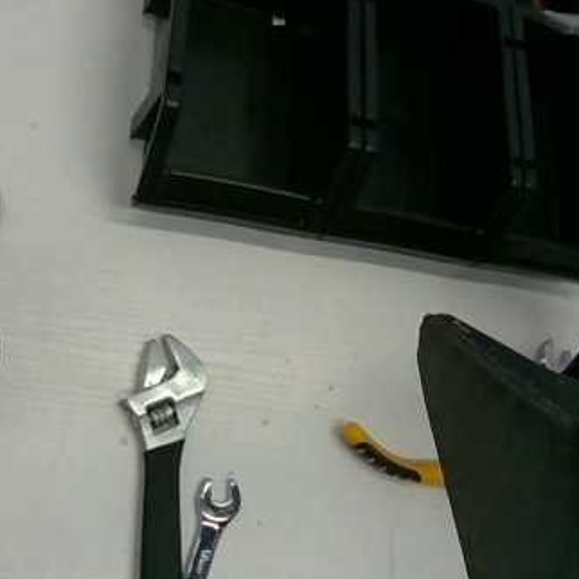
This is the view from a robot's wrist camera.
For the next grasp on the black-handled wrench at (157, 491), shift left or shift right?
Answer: left
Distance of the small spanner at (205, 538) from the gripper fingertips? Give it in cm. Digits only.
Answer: 27.0
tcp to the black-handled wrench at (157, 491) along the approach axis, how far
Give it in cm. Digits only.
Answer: 5.5
